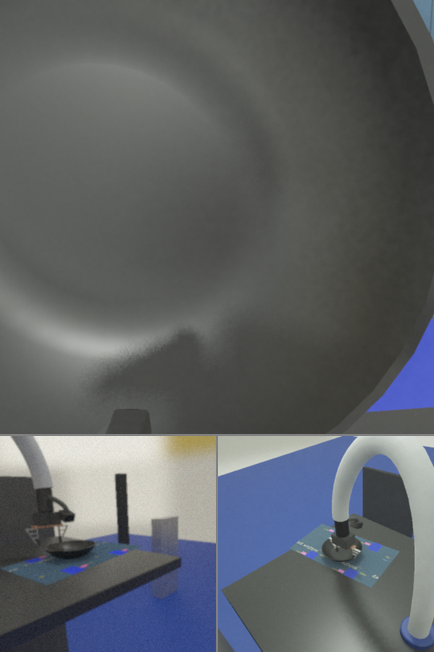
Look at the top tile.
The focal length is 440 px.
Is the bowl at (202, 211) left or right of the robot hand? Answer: left
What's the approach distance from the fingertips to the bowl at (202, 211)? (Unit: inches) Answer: 1.6
